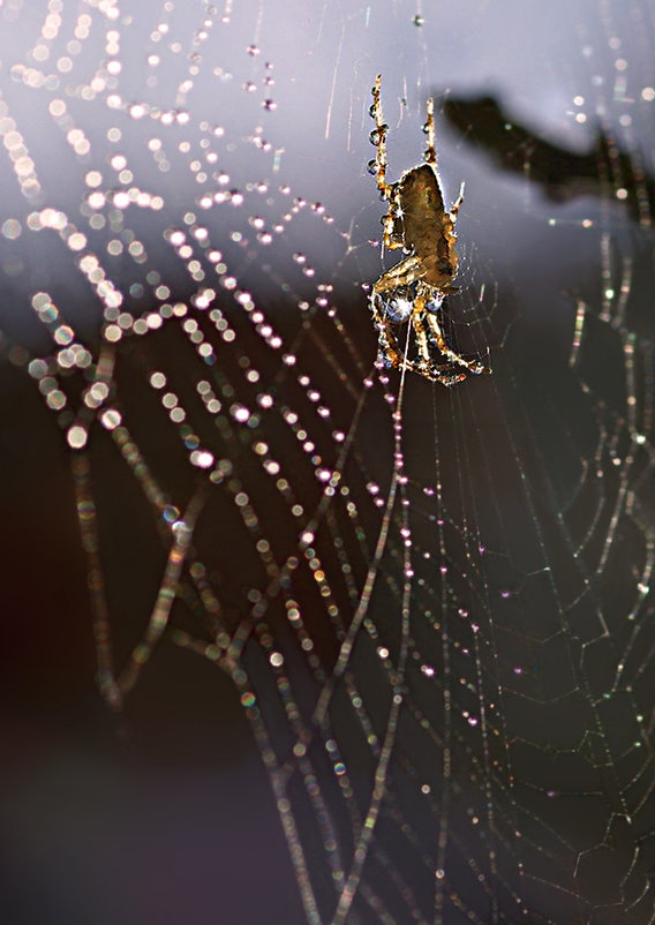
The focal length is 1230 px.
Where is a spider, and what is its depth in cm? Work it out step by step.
Pixel: (422, 261)
Opposite edges: (378, 74), (431, 381)
Size in pixels = √((431 − 378)² + (381 − 74)²) = 312 px
Physical size ≈ 2.4 cm
Distance from the camera = focal length × physical size / size in pixels = 1230 × 2.4 / 312 = 9.5 cm
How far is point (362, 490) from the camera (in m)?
0.130
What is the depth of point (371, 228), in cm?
9.6
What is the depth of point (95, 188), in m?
0.081
